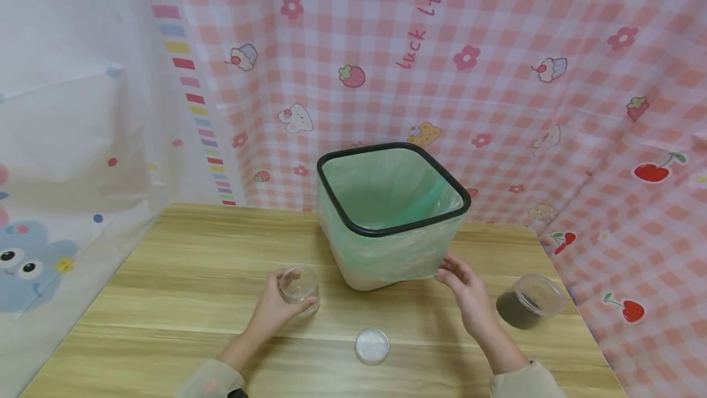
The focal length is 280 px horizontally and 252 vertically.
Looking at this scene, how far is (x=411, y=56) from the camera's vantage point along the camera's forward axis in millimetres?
440

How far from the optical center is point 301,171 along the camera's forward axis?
649 millimetres

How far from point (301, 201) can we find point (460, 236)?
0.43 metres

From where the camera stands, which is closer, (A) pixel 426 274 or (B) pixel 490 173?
(A) pixel 426 274

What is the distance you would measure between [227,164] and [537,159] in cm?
68.4

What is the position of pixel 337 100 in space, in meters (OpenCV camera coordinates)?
(-0.034, -0.200, 0.504)

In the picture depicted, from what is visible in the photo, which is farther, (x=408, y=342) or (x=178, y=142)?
(x=178, y=142)

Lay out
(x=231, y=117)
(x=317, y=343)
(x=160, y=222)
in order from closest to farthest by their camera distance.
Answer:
(x=231, y=117) < (x=317, y=343) < (x=160, y=222)

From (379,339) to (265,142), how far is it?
1.630 ft

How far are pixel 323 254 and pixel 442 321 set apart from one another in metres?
0.30

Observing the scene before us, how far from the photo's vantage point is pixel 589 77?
0.46 metres

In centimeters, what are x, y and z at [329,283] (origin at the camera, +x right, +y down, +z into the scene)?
(-5.7, 20.2, 59.5)

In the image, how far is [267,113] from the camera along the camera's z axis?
21.15 inches

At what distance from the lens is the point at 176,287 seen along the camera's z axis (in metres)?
0.58

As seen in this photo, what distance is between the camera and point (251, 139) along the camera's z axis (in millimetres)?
554

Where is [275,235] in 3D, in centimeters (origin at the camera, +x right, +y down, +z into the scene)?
(-20.4, 10.1, 69.9)

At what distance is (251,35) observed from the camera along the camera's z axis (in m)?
0.39

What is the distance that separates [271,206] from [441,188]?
46.8 centimetres

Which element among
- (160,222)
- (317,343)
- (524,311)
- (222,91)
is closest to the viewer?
(222,91)

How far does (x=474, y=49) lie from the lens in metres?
0.43

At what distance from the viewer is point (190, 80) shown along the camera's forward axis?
1.613 ft

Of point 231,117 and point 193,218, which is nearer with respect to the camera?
point 231,117

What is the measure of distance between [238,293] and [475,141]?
60.6 cm
